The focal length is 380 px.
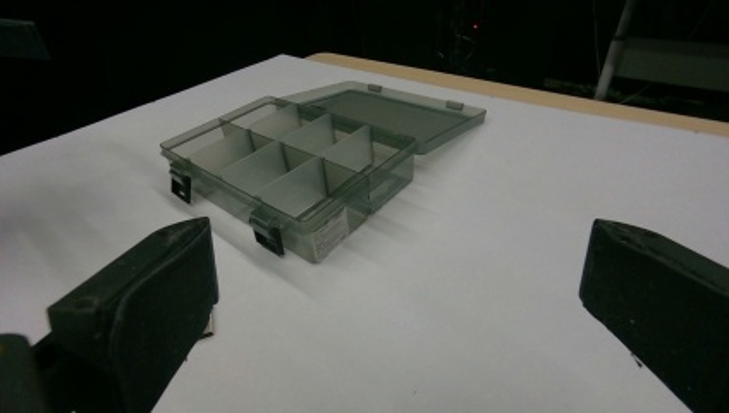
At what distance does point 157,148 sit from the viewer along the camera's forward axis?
421mm

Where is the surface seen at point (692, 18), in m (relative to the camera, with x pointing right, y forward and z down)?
(1.189, 1.349, -0.680)

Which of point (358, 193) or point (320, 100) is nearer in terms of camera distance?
point (358, 193)

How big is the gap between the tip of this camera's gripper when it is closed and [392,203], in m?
0.196

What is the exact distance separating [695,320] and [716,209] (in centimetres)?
29.2

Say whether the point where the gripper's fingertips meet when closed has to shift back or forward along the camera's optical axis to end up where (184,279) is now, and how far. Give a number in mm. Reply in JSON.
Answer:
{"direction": "back", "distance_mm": 43}

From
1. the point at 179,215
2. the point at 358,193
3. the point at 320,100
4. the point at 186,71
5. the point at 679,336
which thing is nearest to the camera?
the point at 679,336

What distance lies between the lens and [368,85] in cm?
49.3

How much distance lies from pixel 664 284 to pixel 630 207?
260mm

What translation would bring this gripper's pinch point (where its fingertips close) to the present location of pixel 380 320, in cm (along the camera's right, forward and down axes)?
(0.1, 10.9, 6.2)

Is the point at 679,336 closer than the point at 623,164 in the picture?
Yes

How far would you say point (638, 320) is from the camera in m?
0.072

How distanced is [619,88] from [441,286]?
1.776 metres

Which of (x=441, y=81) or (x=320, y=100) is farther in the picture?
(x=441, y=81)

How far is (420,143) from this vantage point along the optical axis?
1.025 feet

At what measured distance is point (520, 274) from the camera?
240mm

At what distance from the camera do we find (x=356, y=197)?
0.261 m

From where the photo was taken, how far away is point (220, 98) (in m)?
0.524

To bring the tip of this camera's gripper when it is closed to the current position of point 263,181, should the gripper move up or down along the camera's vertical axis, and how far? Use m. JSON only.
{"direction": "up", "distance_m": 0.027}

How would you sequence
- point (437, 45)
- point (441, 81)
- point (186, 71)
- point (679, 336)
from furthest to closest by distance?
point (437, 45) > point (186, 71) > point (441, 81) > point (679, 336)

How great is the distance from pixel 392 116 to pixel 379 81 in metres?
0.122

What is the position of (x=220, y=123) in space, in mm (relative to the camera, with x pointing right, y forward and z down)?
(-144, 375, -83)

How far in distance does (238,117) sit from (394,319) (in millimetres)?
275

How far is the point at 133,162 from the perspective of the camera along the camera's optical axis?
1.317ft

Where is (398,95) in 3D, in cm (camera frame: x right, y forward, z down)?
(4.3, 46.8, -13.8)

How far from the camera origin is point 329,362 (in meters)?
0.204

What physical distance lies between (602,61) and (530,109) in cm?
147.4
